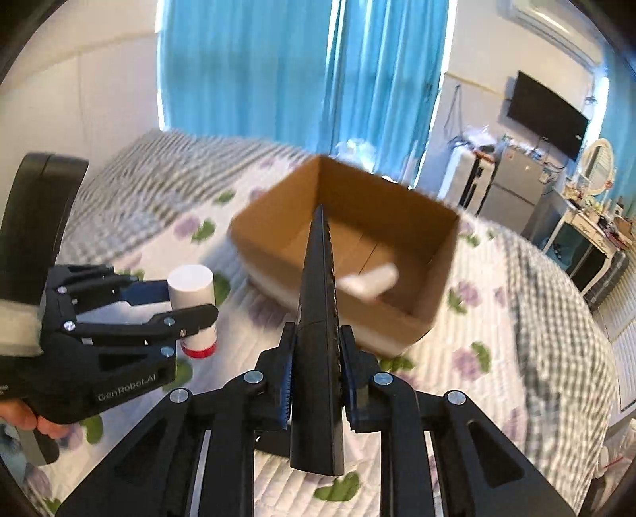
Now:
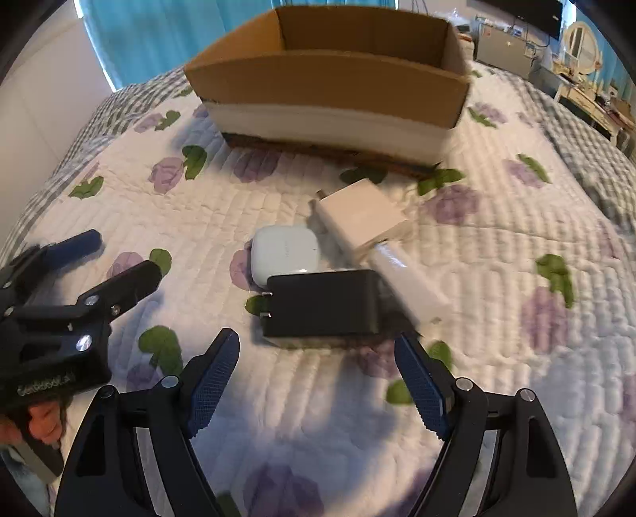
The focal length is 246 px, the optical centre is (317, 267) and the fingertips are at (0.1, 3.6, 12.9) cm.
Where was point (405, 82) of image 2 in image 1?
[388, 322]
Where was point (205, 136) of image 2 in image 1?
[231, 267]
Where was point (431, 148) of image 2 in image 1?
[395, 350]
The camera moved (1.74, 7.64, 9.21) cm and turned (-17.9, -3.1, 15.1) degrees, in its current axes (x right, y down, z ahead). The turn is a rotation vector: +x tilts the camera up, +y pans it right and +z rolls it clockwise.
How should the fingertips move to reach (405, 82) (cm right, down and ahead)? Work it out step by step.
In image 1: (388, 322)
Lens distortion: too large to triangulate
Depth ≈ 10.9 cm
Right of the camera ≈ 5.2 cm
Down from the camera ≈ -11.0 cm
From the fingertips = (right, down, depth) − fingertips = (5.2, -11.0, 10.9) − (0.1, 3.6, 12.9) = (5.1, -14.6, -2.0) cm
Between the fingers? no
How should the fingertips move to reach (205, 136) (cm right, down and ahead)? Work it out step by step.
In image 1: (231, 267)
Lens distortion: too large to triangulate
Depth ≈ 22.9 cm
Right of the camera ≈ -12.8 cm
Down from the camera ≈ -14.9 cm
From the fingertips = (right, down, depth) − fingertips = (-12.8, -14.9, 22.9) − (0.1, 3.6, 12.9) = (-12.9, -18.5, 10.0) cm
Between the fingers? no
